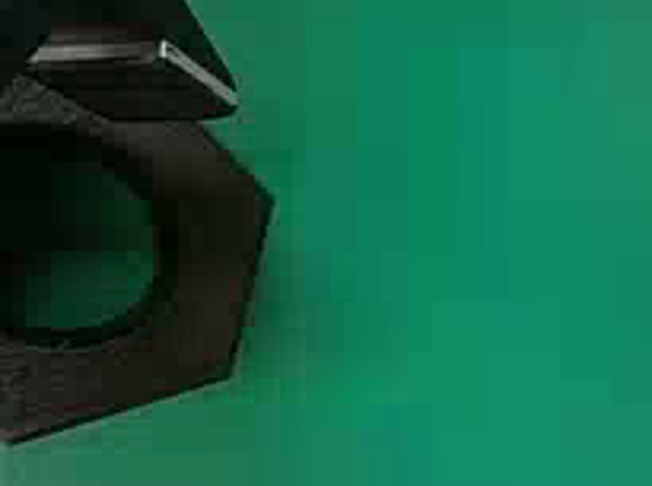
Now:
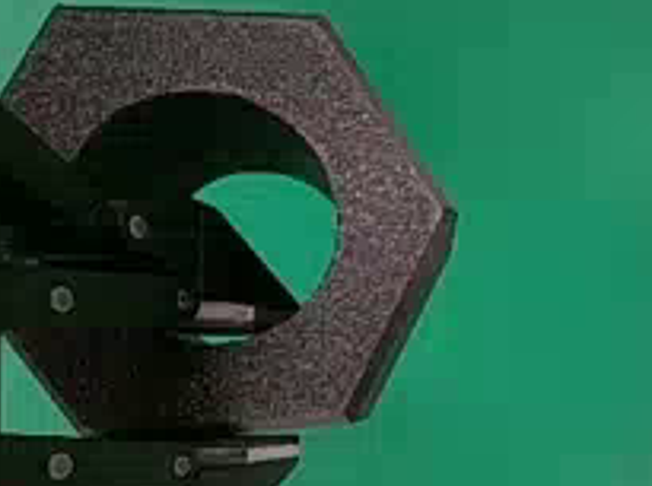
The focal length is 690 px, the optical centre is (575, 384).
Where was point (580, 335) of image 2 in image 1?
out of view
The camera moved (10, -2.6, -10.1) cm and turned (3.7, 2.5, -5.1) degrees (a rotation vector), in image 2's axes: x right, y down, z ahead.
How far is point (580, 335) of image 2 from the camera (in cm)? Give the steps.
In image 1: out of view, so can't triangulate
Depth by eye ≈ 51.4 cm
